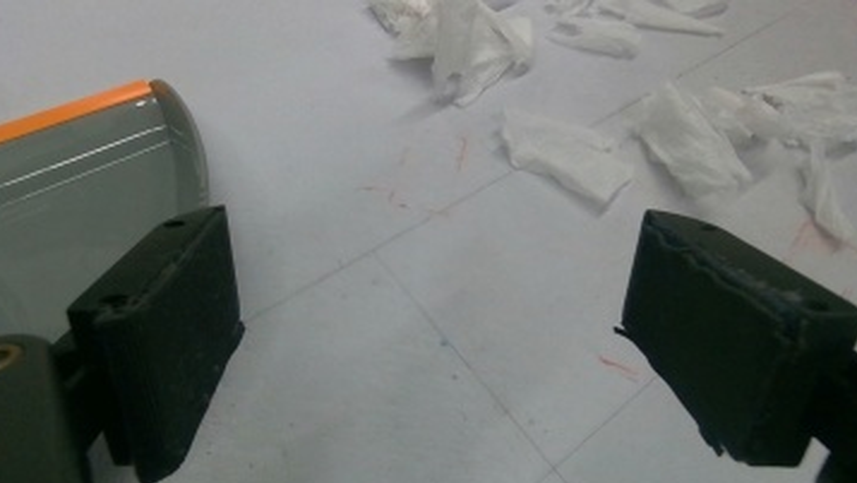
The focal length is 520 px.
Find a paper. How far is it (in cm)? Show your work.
Location: (560, 150)
Endpoints: (504, 127), (627, 181)
Size in the image = sqrt((627 - 504)^2 + (181 - 127)^2) = 134 px
Actual size: about 5.5 cm
Distance from the camera = focal length * actual size / size in the image = 520 * 5.5 / 134 = 21.3 cm
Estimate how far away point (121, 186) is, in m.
0.190
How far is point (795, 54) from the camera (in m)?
0.262
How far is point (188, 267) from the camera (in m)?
0.083
